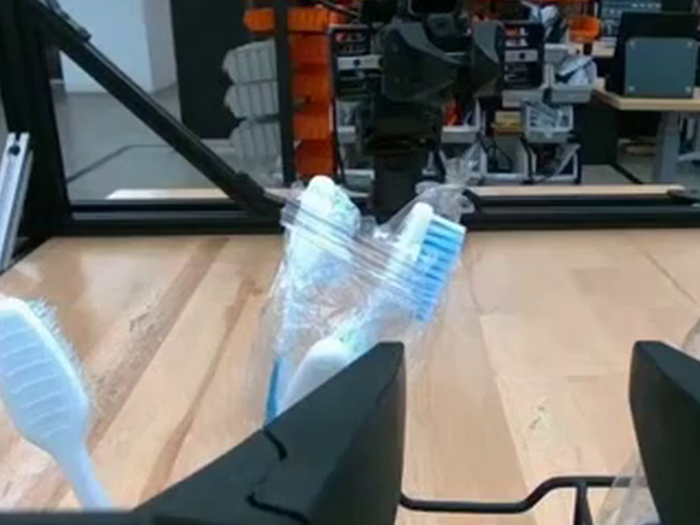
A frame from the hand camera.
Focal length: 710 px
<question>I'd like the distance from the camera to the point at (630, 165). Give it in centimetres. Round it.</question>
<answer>It's roughly 453 cm from the lens.</answer>
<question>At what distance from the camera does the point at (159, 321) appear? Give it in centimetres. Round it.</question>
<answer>That's 57 cm.</answer>
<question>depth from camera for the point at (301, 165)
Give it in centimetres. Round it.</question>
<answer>Looks like 292 cm.</answer>
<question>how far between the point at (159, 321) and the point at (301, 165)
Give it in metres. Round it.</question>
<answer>Around 2.39 m.</answer>
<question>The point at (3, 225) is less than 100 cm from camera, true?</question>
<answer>yes</answer>
